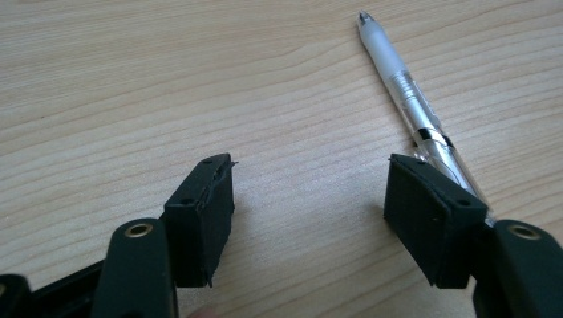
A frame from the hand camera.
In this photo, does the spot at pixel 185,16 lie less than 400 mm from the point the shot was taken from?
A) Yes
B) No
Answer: A
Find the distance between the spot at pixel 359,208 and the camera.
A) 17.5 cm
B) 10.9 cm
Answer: B
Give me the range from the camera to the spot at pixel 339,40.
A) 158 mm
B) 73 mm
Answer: A
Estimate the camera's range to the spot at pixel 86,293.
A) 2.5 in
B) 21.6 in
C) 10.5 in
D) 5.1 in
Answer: A
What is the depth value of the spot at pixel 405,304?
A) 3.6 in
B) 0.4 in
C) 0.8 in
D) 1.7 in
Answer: A
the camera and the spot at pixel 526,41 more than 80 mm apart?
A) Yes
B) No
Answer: A
